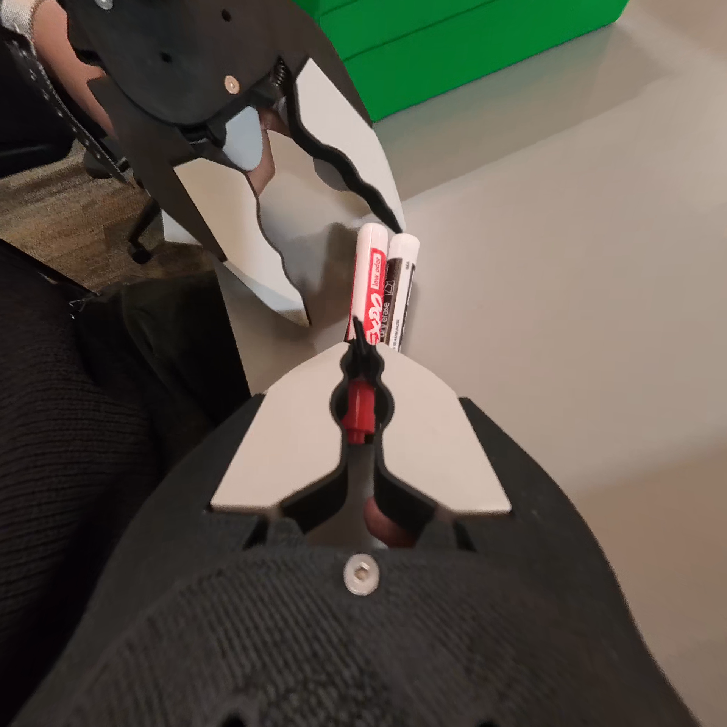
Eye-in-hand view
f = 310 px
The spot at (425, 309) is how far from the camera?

roughly 19.6 centimetres

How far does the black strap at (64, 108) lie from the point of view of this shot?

roughly 16.6 centimetres

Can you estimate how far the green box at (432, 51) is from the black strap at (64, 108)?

roughly 24.2 centimetres

